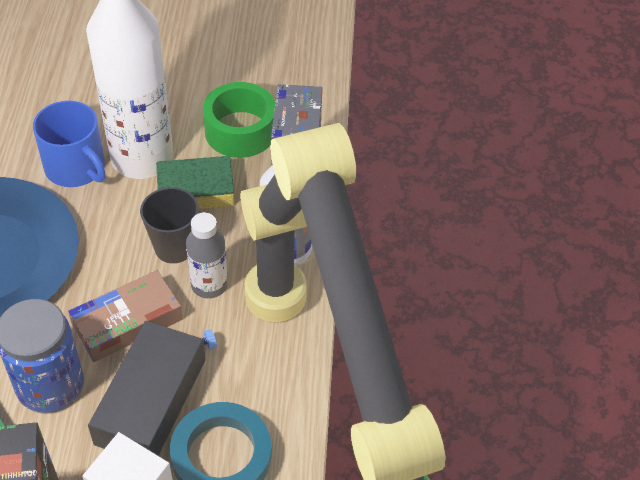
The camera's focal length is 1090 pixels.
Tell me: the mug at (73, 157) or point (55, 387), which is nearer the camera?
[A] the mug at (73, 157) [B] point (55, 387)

B

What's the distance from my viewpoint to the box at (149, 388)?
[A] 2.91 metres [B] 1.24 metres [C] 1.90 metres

B

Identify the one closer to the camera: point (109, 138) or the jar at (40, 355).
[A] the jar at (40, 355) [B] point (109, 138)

A

